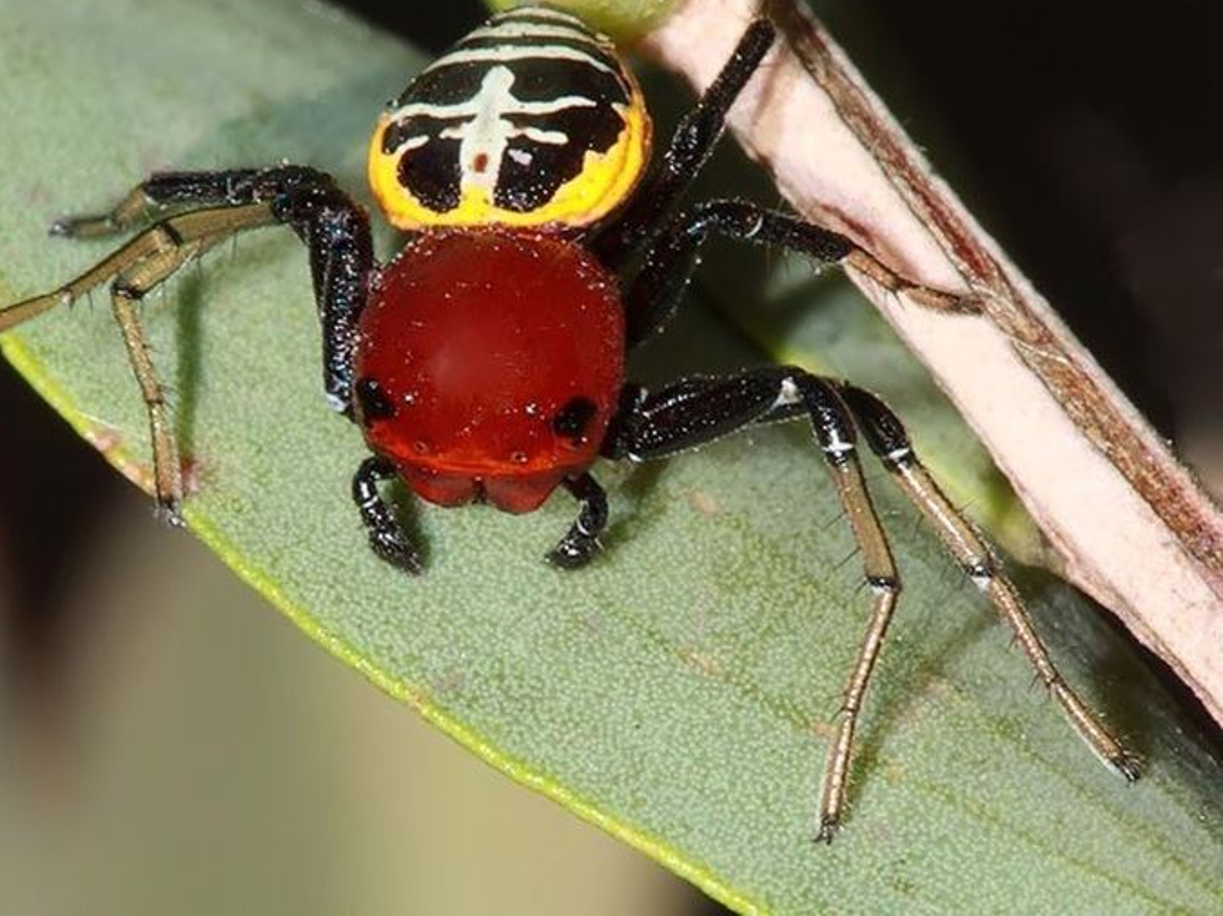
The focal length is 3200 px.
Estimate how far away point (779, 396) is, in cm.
3.5
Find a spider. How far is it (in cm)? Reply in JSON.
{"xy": [541, 314], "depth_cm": 3.6}
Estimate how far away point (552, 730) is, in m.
0.031
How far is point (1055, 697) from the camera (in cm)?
3.3
